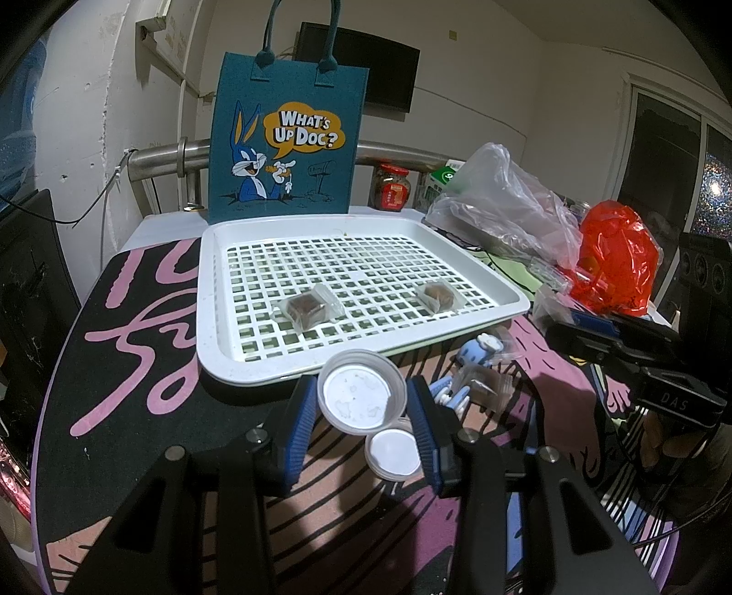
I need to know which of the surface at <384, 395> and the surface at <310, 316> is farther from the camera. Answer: the surface at <310, 316>
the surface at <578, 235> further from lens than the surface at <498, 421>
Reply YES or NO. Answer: YES
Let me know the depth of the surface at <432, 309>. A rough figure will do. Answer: 268 millimetres
